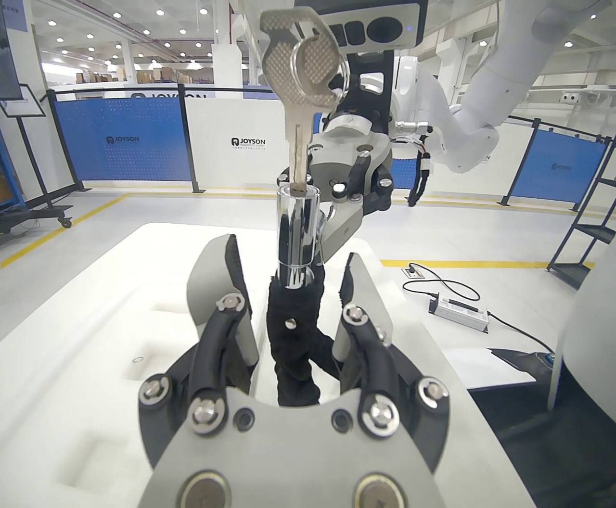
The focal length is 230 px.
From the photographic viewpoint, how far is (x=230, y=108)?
2.49 meters

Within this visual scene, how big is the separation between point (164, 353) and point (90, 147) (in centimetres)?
357.2

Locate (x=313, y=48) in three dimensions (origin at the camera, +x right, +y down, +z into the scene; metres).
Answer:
(0.006, -0.066, 0.069)

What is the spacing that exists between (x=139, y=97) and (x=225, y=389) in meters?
3.35

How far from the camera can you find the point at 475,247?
193.9cm

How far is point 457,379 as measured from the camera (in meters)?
0.28

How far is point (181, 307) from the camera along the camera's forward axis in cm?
31.3

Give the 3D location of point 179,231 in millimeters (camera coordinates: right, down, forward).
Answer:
(-290, -68, 577)

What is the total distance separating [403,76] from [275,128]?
2.72m

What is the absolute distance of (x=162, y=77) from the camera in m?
3.61

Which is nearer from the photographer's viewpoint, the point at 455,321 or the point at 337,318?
the point at 337,318

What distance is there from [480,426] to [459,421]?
0.074 feet

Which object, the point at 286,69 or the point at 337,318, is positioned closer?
the point at 286,69

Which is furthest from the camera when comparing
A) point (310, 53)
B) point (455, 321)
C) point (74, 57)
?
point (74, 57)

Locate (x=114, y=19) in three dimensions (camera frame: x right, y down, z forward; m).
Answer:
(-3.003, -3.988, 3.356)

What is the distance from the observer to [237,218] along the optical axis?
227.8 cm

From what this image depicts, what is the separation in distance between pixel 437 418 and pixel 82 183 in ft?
13.35

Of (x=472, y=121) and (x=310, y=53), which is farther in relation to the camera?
(x=472, y=121)

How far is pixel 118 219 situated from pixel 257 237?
225.4cm

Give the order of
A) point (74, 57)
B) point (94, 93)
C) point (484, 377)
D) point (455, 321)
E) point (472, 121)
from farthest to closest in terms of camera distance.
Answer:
point (74, 57), point (94, 93), point (455, 321), point (484, 377), point (472, 121)

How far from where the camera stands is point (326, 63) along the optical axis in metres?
0.07

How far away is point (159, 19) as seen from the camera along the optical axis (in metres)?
3.69

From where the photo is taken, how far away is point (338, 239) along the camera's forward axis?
0.14m
